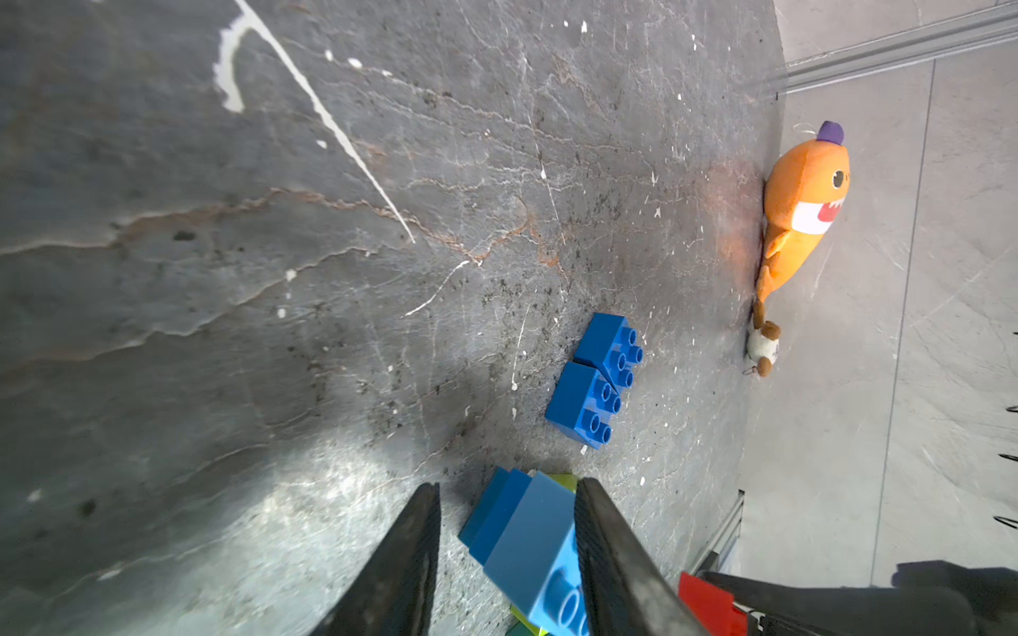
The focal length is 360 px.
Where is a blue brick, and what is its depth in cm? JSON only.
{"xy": [585, 403], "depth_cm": 17.5}
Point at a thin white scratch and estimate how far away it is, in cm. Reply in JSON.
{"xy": [426, 303], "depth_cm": 12.6}
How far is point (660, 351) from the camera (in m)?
0.293
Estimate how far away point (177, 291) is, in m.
0.079
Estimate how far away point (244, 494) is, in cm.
9.2
